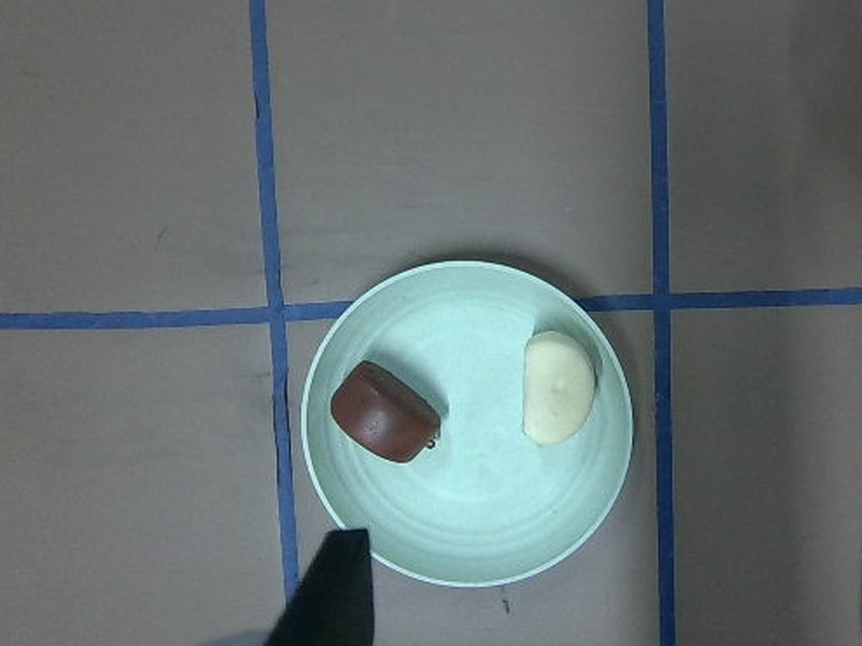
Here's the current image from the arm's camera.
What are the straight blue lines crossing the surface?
Strips of blue tape
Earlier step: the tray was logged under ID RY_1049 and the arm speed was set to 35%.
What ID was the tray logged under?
RY_1049
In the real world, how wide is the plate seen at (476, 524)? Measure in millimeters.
approximately 201 millimetres
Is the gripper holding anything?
No, the gripper doesn't appear to be holding anything.
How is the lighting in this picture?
Rather dim, with soft shadows
